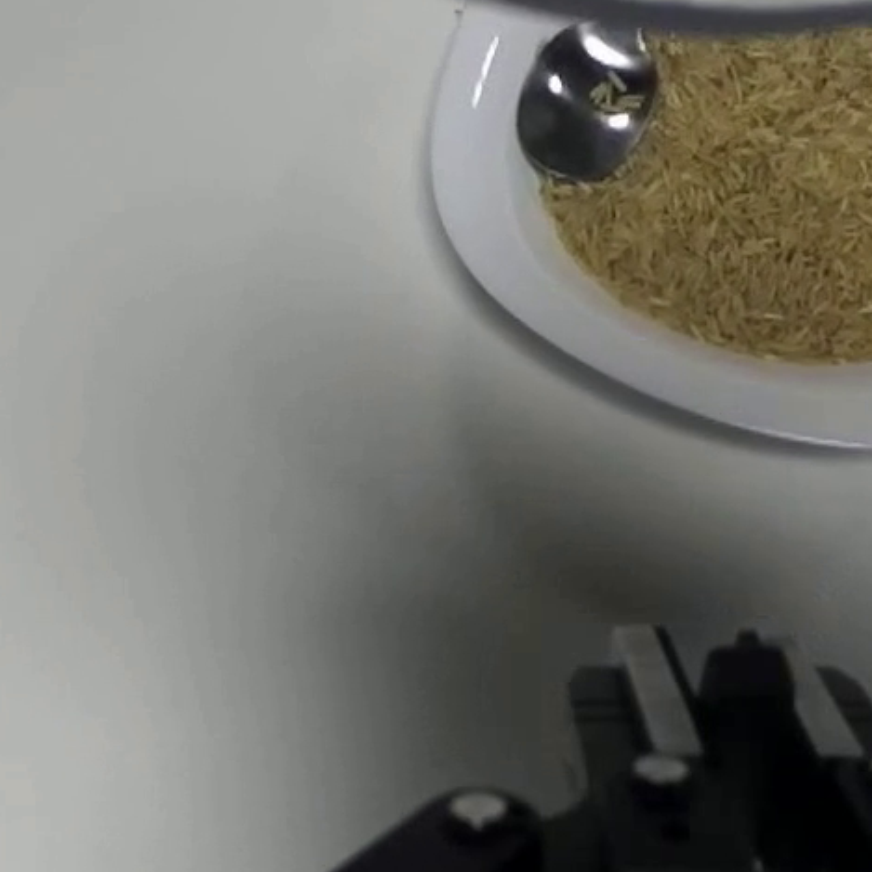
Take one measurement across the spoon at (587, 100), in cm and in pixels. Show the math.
Real size ≈ 3.9 cm
Edges: (526, 78), (645, 121)
Size in pixels = √((645 − 526)² + (121 − 78)²) = 127 px
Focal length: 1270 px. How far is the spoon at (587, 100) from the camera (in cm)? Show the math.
Depth = focal length × real size ÷ size in pixels = 1270 × 3.9 ÷ 127 = 39.0 cm
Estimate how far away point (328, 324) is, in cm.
39.8
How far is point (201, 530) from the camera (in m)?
0.380
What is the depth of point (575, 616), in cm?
36.8
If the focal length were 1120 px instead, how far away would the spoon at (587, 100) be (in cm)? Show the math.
Depth = focal length × real size ÷ size in pixels = 1120 × 3.9 ÷ 127 = 34.4 cm
